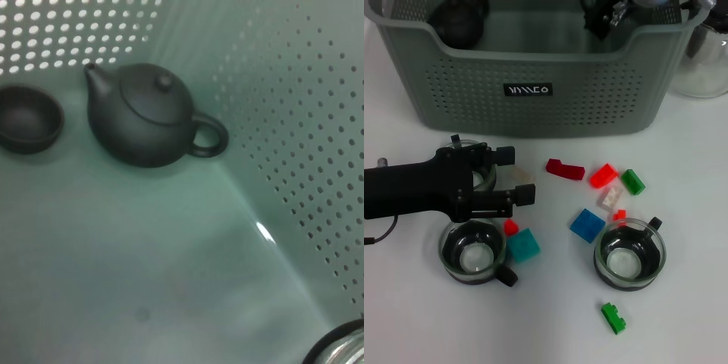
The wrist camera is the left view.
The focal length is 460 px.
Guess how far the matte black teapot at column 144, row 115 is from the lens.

11.9 in

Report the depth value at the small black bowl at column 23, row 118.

12.1 in

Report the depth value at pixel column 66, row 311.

10.5 in

